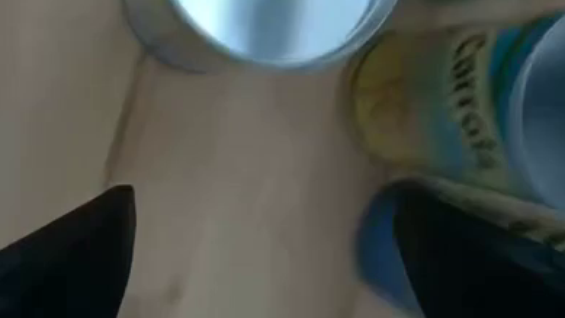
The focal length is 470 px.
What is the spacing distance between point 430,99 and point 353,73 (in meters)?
0.056

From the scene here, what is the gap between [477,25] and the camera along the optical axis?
17.9 cm

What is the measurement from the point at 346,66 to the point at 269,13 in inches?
4.84

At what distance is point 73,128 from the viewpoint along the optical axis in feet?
0.608

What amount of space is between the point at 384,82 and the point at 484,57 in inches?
1.92

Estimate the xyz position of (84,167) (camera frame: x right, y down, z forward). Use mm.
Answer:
(-83, 4, 190)

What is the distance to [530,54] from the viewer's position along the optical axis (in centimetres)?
14.7

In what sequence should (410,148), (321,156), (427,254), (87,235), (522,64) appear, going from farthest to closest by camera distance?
(321,156) → (410,148) → (522,64) → (427,254) → (87,235)

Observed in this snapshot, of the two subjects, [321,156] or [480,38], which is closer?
[480,38]

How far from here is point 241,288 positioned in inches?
8.92

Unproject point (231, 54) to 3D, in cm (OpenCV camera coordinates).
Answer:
(-1.2, -2.5, 10.9)

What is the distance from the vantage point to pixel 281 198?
0.227 metres

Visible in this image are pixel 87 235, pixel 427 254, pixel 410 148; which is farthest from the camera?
pixel 410 148

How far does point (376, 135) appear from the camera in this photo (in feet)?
0.706

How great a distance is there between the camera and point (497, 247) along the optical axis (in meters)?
0.080

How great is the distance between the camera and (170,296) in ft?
0.699

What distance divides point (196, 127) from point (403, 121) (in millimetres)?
87

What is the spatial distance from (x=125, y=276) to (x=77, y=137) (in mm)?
109

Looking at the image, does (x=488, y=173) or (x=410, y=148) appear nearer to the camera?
(x=488, y=173)

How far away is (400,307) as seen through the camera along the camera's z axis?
0.808ft

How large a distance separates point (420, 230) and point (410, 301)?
0.145m

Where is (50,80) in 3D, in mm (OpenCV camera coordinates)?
(-94, -31, 179)

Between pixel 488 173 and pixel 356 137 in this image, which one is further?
pixel 356 137
